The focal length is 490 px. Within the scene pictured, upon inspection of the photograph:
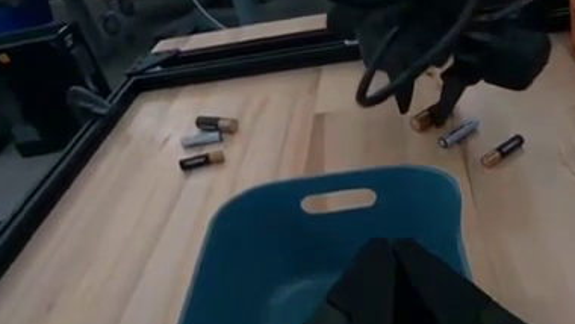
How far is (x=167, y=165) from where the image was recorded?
50.7 cm

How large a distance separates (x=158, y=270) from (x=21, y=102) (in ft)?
7.586

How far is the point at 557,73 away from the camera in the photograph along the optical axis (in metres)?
0.474

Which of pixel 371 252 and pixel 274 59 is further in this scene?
pixel 274 59

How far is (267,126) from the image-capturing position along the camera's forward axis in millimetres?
523

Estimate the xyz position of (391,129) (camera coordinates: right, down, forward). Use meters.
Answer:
(0.100, -0.031, 0.465)

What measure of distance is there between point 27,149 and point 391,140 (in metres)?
2.472

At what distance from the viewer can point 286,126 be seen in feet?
1.686

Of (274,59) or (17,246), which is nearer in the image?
(17,246)

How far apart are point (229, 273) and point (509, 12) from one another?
466 millimetres

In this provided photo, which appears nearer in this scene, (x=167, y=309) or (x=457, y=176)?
(x=167, y=309)

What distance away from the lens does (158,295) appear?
364 mm

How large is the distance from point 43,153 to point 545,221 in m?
2.581

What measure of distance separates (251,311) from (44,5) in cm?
351.5

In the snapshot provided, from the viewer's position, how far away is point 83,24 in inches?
132.29

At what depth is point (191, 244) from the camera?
0.400 metres

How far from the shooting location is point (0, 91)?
2.448 m

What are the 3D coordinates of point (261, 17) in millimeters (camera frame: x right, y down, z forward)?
(-156, -893, 3092)

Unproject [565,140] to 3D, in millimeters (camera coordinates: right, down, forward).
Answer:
(234, -19, 389)

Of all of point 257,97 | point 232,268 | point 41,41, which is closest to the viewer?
point 232,268

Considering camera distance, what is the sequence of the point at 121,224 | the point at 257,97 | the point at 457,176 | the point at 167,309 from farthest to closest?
the point at 257,97
the point at 121,224
the point at 457,176
the point at 167,309

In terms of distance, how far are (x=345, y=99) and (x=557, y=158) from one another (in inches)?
9.08

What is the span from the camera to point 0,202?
2218 millimetres
